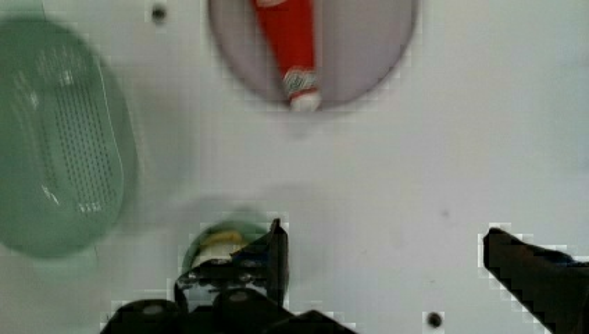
1. Who's farther from the camera here, the surface at (157, 306) or the surface at (534, 238)? Format: JSON
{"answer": "surface at (534, 238)"}
2. Find the real distance, not the image one, between the surface at (553, 288) and the surface at (534, 238). Report lengths in m. Format: JSON
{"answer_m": 0.374}
3. Which of these is closer to the viewer: the surface at (553, 288) or the surface at (260, 308)? Format: JSON
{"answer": "surface at (260, 308)"}
4. distance camera the surface at (548, 265)
Report lengths in m. Format: JSON
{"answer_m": 0.133}
5. What's the camera depth reading for the surface at (538, 260)? Report lengths in m. Format: JSON
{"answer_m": 0.138}
